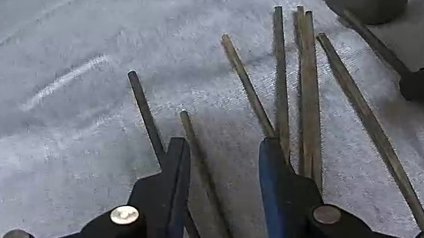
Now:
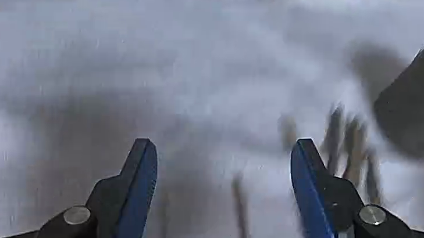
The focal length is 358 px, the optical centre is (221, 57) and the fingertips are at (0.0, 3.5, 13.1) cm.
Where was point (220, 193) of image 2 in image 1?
[176, 127]
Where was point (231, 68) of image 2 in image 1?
[172, 18]
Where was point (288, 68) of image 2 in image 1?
out of view
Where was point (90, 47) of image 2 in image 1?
[56, 57]
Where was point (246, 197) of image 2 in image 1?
[198, 124]
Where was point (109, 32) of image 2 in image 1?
[68, 38]
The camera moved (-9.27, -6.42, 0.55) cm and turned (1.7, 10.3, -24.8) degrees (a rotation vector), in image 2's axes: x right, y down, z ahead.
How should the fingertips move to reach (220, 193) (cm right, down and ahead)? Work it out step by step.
Match in image 1: (176, 127)
Lens distortion: small
With the camera's turn undone = (176, 127) rotated by (-1.7, -10.3, 24.8) degrees = (80, 100)
Shift in x = 80 − 220 = -140 px
Pixels from centre = 80 − 221 = -141 px
Depth = (focal length × move right − pixels from centre × move ahead) / shift = (358 × (-9.27) − (-141) × 0.55) / (-140) = (-3318.66 − (-77.55)) / (-140) = -3241.11 / (-140) = 23.2 cm
Right of the camera ≈ -0.1 cm
Down from the camera ≈ 9.2 cm
Offset = (right, down, depth) − fingertips = (-0.1, 9.2, 23.2) − (0.0, 3.5, 13.1) = (-0.1, 5.7, 10.1) cm
Is that point where the fingertips would close? no
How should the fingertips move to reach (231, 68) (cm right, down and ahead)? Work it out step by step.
Match in image 1: (172, 18)
Lens distortion: small
With the camera's turn undone = (172, 18) rotated by (-1.7, -10.3, 24.8) degrees = (126, -4)
Shift in x = 126 − 231 = -105 px
Pixels from centre = 126 − 221 = -95 px
Depth = (focal length × move right − pixels from centre × move ahead) / shift = (358 × (-9.27) − (-95) × 0.55) / (-105) = (-3318.66 − (-52.25)) / (-105) = -3266.41 / (-105) = 31.1 cm
Right of the camera = (x − centre x) × depth / focal length = (231 − 221) × 31.1 / 358 = 0.9 cm
Down from the camera = (y − centre y) × depth / focal length = (68 − 57) × 31.1 / 358 = 1.0 cm
Offset = (right, down, depth) − fingertips = (0.9, 1.0, 31.1) − (0.0, 3.5, 13.1) = (0.9, -2.5, 18.0) cm
Is that point where the fingertips would close? no
